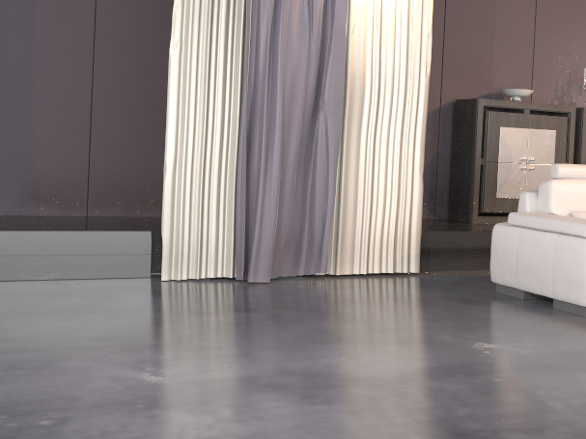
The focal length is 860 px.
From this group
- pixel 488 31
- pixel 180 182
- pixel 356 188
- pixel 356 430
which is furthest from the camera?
pixel 488 31

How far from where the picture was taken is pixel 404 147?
6.05 meters

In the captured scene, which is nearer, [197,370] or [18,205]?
[197,370]

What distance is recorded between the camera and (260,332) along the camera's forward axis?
4080 mm

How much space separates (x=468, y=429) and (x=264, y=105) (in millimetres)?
3107

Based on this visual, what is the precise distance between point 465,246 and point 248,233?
6.20ft

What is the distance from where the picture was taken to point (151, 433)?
263cm

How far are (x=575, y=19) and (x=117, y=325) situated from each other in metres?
5.76

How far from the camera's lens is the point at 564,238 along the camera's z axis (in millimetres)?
4892

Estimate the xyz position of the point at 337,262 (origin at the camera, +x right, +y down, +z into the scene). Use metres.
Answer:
(0.31, 0.30, 5.91)

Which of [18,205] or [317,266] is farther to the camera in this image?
[18,205]

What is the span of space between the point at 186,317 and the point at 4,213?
2415 millimetres

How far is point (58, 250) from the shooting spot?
5.35 meters

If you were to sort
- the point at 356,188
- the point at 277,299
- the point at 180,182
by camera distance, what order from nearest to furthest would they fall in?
1. the point at 277,299
2. the point at 180,182
3. the point at 356,188

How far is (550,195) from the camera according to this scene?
5.39 m

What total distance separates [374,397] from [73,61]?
408 cm

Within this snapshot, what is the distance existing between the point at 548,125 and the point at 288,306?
3.77 metres

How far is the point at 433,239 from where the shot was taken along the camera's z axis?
21.0ft

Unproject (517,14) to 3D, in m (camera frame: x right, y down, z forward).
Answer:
(2.08, -1.89, 7.71)

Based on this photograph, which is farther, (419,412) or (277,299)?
(277,299)

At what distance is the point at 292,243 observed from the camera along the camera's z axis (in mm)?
5701

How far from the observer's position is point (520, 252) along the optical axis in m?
5.24

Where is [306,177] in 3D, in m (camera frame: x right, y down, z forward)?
(0.09, -0.29, 5.75)
